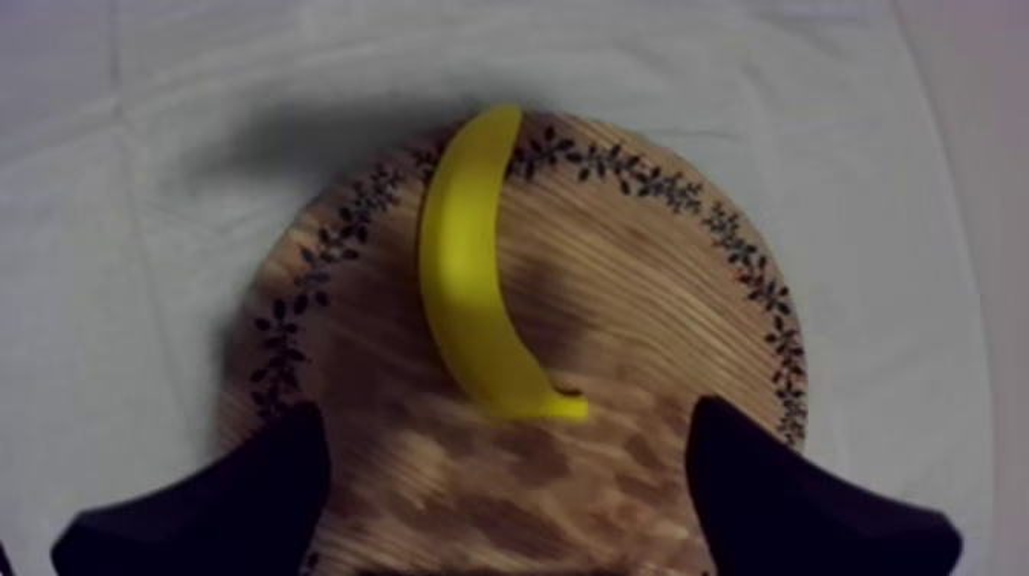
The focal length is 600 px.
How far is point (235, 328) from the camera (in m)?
0.24
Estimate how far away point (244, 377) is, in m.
0.23
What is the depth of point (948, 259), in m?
0.37
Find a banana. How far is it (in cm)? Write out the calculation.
Location: (466, 291)
Edges: (456, 135), (520, 419)
Apparent size = √((520 - 456)² + (419 - 135)²) = 291 px
Actual size ≈ 12.4 cm
Depth = focal length · actual size / apparent size = 600 · 12.4 / 291 = 25.6 cm
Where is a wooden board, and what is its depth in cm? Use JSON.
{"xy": [659, 322], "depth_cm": 29.5}
